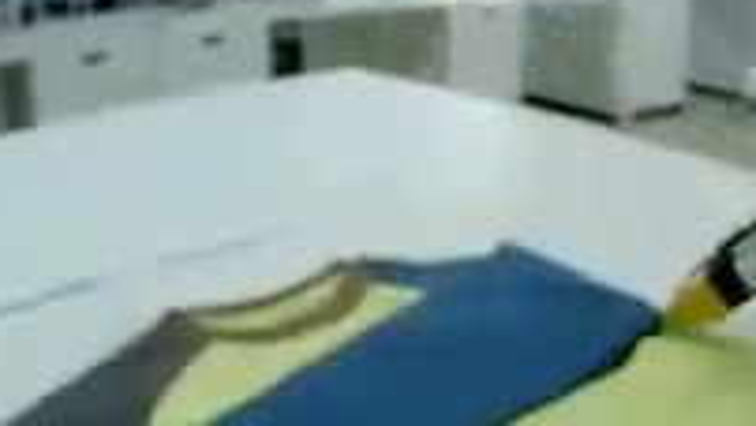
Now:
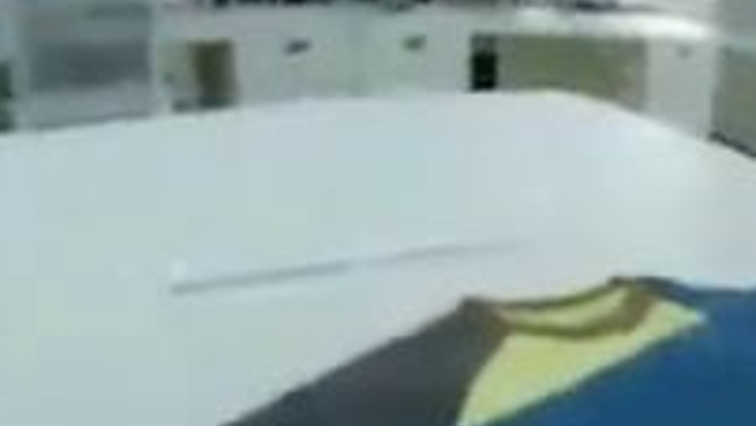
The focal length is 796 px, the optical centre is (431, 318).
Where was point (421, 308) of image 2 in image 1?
[131, 325]
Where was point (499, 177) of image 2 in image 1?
[248, 172]
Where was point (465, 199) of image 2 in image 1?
[207, 201]
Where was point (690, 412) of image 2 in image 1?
[392, 404]
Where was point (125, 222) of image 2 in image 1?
out of view
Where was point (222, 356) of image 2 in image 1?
out of view
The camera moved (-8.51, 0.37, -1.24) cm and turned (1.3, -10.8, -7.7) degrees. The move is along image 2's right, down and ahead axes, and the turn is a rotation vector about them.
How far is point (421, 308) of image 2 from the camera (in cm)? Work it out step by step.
Match in image 1: (131, 325)
Lens distortion: too large to triangulate
Depth by eye ≈ 50.5 cm
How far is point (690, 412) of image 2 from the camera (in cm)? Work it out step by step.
Match in image 1: (392, 404)
Lens distortion: too large to triangulate
Depth by eye ≈ 38.7 cm
